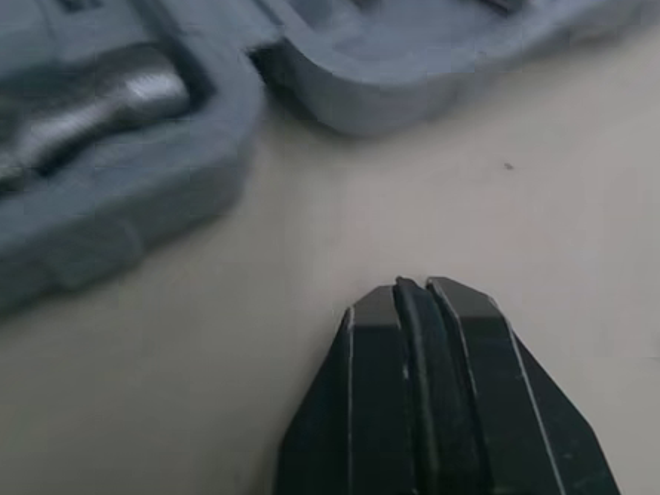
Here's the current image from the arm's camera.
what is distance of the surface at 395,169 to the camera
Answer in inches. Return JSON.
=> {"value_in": 4.5}
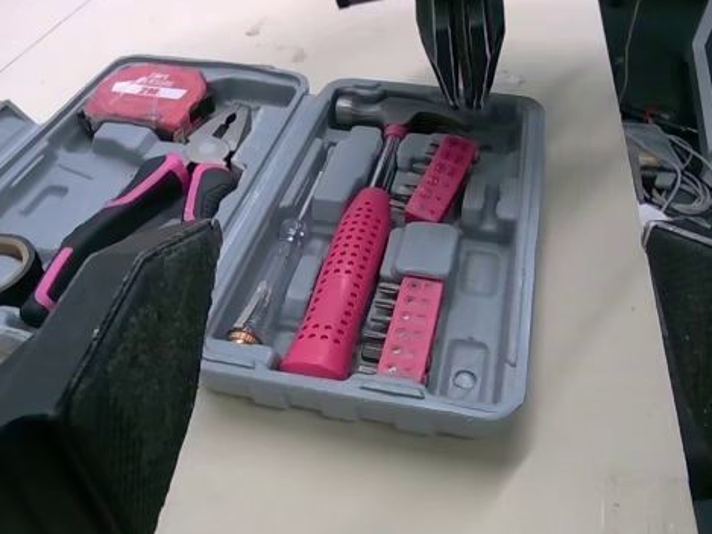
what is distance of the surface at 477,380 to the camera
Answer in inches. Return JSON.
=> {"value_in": 8.2}
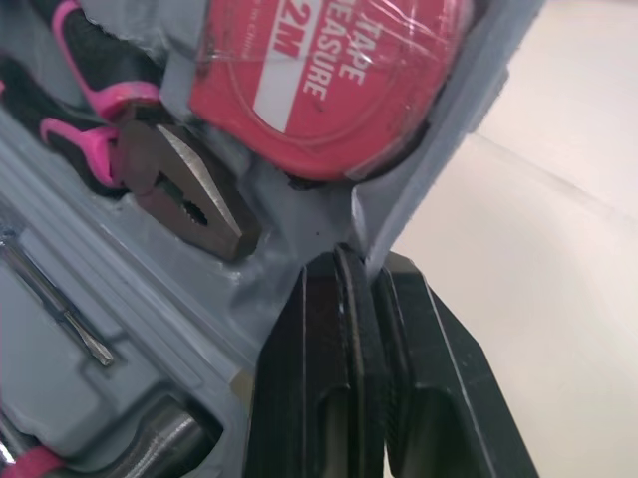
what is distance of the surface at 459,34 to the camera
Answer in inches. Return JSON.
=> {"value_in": 2.5}
